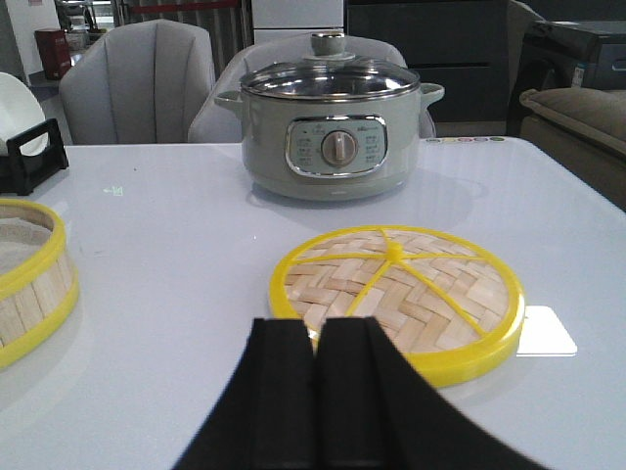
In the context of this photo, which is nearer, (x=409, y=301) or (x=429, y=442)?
(x=429, y=442)

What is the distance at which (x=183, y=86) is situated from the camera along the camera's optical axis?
1445mm

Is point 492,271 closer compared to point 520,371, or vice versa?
point 520,371

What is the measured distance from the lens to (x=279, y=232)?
0.56 m

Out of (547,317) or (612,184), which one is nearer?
(547,317)

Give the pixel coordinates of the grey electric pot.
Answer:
[333, 128]

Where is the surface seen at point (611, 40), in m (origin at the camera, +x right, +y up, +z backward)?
(1.001, 0.606, -1.608)

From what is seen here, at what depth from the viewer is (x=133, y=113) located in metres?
1.53

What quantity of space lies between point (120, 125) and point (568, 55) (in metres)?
1.60

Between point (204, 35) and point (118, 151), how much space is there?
0.73 metres

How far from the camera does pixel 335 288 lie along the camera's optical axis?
1.311ft

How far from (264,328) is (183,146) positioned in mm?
804

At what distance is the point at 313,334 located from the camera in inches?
14.29

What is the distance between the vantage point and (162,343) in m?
0.39

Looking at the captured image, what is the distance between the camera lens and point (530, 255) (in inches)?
19.92

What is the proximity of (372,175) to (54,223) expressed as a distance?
345 mm

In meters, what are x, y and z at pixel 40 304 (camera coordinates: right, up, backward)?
(-0.216, -0.064, -0.390)

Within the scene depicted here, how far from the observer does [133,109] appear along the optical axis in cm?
152.4
